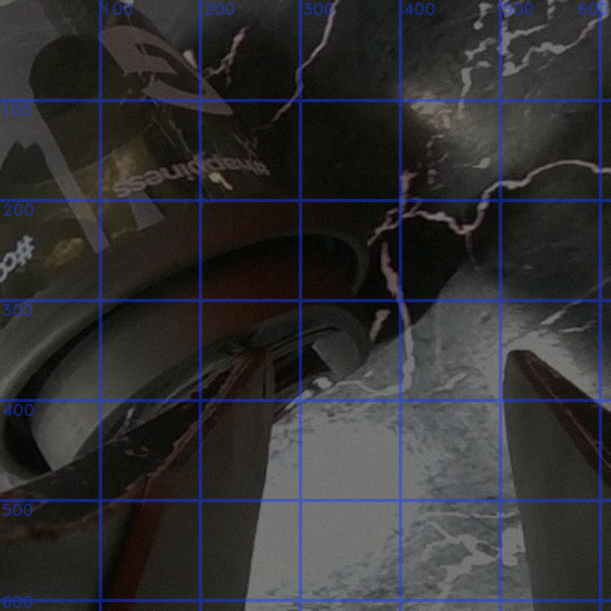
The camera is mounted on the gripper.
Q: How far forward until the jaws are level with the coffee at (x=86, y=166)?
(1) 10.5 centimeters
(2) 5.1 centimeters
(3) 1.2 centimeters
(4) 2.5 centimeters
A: 4
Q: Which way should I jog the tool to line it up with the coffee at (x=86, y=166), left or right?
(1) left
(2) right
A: 1
